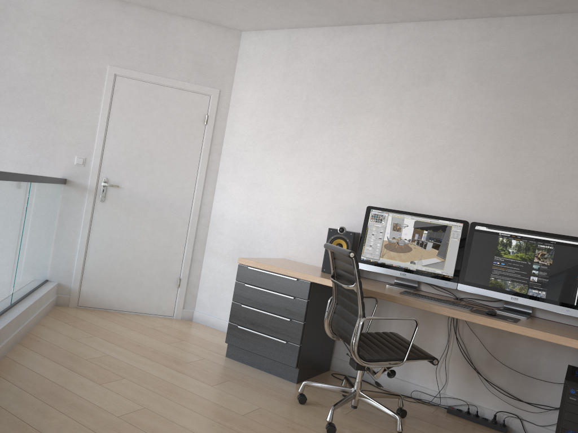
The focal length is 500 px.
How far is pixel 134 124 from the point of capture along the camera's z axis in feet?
14.5

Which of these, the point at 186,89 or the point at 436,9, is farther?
the point at 186,89

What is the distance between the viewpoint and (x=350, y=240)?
3.59m

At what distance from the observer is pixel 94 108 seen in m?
4.34

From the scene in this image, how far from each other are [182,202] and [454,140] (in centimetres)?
240

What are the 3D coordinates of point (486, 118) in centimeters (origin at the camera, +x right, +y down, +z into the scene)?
(135, -67, 342)

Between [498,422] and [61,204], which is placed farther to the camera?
[61,204]

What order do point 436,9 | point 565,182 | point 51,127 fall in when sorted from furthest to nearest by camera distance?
point 51,127
point 436,9
point 565,182

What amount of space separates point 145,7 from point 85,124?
3.79 ft

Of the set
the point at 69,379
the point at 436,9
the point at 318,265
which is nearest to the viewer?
the point at 69,379

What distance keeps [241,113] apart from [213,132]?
31 centimetres

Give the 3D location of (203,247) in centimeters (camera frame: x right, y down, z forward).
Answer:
(-79, 28, 461)

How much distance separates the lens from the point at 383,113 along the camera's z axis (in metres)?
3.81

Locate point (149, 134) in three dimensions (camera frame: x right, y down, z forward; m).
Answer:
(-1.24, -0.73, 4.45)

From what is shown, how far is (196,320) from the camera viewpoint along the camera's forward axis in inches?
181

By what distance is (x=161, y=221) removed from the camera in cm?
451

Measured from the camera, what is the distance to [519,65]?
10.9 feet

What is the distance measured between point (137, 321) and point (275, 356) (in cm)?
147

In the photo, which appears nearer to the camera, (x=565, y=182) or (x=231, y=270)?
(x=565, y=182)

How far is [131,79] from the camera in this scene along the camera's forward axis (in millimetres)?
4391

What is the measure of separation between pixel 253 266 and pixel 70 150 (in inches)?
79.0

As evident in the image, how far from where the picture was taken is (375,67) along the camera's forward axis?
3.87m

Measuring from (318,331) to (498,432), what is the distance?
4.24 feet
